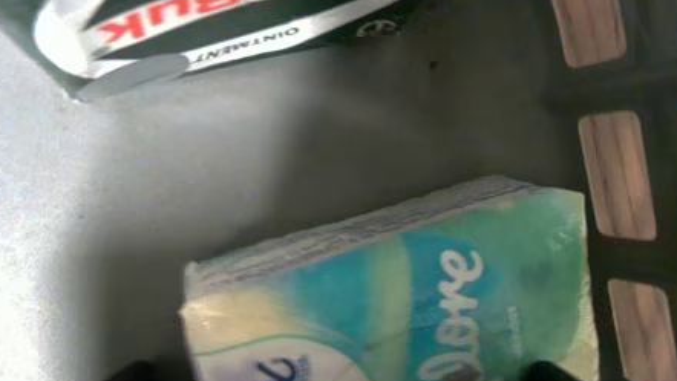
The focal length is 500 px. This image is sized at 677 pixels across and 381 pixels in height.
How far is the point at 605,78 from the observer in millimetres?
103

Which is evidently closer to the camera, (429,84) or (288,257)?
(288,257)

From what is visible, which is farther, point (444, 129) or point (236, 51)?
point (444, 129)

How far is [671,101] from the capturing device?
9.2 centimetres

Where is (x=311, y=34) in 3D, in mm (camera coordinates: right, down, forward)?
(-5, -28, 90)

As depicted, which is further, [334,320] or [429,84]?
[429,84]

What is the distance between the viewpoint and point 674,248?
0.099 m

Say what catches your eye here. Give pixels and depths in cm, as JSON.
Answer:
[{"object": "Zam-Buk box", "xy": [256, 8], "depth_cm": 7.0}, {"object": "Kleenex tissue pack", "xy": [395, 338], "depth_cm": 8.0}]

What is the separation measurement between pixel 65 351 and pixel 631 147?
117mm

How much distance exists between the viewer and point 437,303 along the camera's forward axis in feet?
0.270

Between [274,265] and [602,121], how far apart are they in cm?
7.6

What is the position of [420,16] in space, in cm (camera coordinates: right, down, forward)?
(1.8, -3.7, 10.9)

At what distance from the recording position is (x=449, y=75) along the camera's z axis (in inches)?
4.37

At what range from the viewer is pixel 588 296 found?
0.095 meters

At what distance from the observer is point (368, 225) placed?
0.311 ft

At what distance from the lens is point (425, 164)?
0.110 m

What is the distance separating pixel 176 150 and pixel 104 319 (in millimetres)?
34

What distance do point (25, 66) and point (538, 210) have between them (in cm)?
9.3
